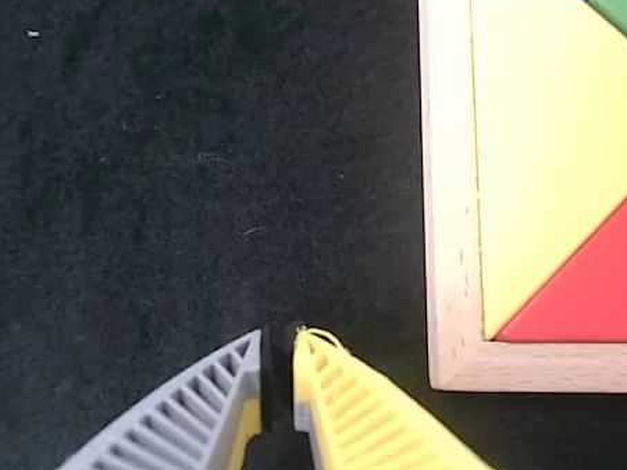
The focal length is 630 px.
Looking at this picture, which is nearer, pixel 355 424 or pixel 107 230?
pixel 355 424

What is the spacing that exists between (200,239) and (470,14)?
3.00 inches

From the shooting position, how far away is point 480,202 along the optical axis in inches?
5.28

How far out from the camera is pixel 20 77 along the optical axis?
146 mm

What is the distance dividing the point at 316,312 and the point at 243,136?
1.68 inches

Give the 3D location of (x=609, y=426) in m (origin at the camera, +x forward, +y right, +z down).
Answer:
(0.135, 0.062, 0.040)

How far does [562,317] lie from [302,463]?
0.062 metres

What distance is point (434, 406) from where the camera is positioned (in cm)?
13.6

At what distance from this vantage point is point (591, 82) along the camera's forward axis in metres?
0.136

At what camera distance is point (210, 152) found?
0.143 meters

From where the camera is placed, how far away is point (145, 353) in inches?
5.38

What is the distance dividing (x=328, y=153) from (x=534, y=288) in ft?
0.172

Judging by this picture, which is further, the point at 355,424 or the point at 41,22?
the point at 41,22

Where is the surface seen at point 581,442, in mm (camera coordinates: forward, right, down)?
(134, 56, 44)

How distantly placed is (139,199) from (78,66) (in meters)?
0.035

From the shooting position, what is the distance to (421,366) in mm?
136

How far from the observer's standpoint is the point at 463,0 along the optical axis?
0.454 ft

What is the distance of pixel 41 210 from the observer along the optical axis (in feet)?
0.464

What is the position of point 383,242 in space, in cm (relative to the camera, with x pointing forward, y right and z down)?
(14.0, 1.5, 0.2)

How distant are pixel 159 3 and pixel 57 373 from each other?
0.087 metres
